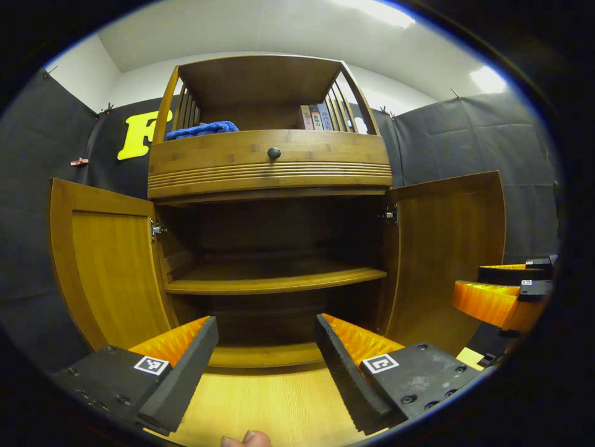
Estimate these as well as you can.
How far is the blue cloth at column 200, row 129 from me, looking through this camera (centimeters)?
42.1cm.
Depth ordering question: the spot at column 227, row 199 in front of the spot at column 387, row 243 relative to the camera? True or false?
true
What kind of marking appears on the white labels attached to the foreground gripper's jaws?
The labels bear black-and-white square fiducial-style markings.
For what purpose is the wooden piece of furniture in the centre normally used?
Storing household items.
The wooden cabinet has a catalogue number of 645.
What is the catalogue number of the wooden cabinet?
The catalogue number of the wooden cabinet is 645.
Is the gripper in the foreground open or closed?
The gripper is open.
